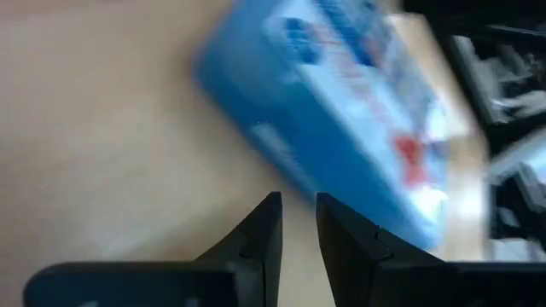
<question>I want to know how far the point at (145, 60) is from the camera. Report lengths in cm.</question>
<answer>I'd estimate 11.4 cm.</answer>
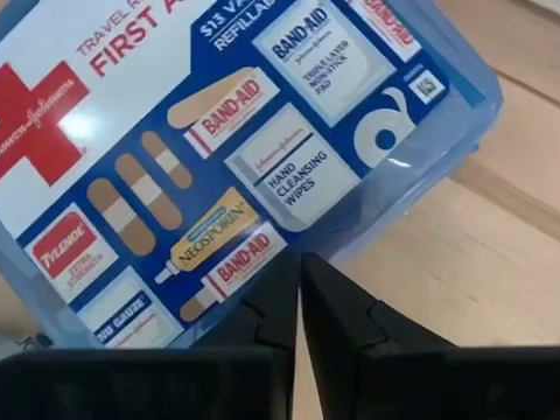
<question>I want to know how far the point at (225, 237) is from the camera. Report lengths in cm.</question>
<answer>I'd estimate 10.4 cm.</answer>
